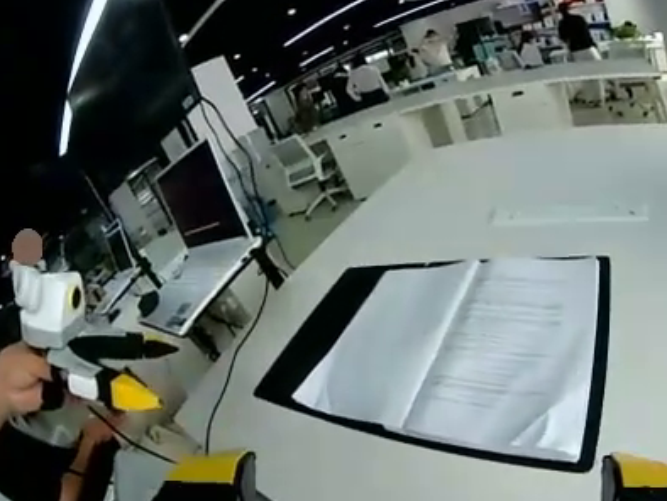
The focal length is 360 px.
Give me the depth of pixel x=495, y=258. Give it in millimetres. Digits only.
497
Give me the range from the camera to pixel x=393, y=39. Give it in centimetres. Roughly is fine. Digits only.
480
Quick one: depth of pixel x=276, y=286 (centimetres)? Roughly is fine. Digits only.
95
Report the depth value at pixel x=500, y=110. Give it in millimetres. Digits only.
2164
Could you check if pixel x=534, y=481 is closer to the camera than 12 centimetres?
nope
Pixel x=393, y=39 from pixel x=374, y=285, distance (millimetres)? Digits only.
5383
